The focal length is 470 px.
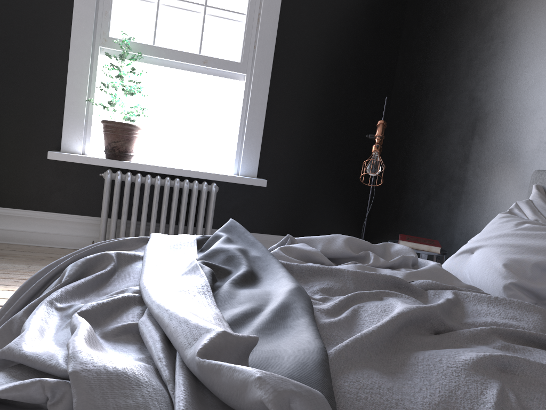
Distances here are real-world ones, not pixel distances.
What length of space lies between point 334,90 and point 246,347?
4375mm

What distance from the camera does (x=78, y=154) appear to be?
4334 mm

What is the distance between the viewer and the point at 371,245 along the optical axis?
2.24 m

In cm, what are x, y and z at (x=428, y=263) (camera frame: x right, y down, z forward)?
(75, 24, 227)

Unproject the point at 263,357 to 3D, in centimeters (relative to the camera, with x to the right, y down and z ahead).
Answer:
(-2, 32, 104)

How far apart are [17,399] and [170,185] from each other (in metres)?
3.70

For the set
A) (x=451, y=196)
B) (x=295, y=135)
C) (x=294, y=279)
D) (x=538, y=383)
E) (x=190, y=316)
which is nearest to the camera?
(x=190, y=316)

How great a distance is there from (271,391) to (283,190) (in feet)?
14.1

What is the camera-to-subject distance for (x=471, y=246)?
2495 mm

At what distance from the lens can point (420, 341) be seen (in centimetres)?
139

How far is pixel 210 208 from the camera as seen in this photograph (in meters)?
4.47

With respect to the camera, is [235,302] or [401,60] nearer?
[235,302]

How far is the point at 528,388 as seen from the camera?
115 centimetres

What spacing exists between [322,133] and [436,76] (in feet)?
4.12

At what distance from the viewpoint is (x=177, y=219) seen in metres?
4.78

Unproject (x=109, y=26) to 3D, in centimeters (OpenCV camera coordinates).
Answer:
(-148, -169, 427)

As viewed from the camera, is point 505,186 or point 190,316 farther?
point 505,186

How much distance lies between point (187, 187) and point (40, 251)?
145 cm

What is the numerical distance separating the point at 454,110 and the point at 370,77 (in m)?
1.27

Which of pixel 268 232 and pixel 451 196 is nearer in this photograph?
pixel 451 196

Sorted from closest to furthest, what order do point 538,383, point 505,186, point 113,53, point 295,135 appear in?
1. point 538,383
2. point 505,186
3. point 113,53
4. point 295,135

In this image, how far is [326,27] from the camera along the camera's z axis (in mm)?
4856

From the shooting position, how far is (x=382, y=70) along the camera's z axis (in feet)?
16.6
